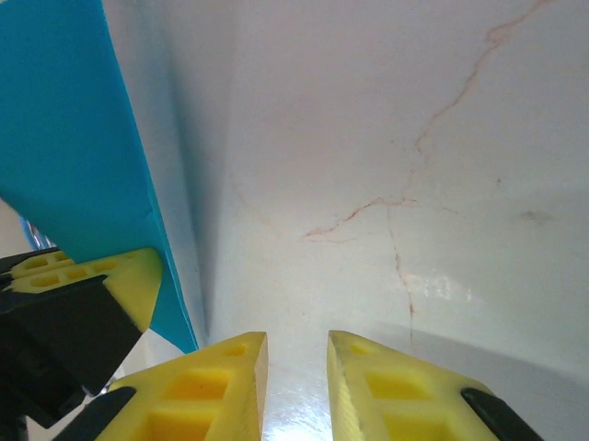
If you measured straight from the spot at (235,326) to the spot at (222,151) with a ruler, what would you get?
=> ~97 millimetres
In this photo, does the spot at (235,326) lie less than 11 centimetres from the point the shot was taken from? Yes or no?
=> no
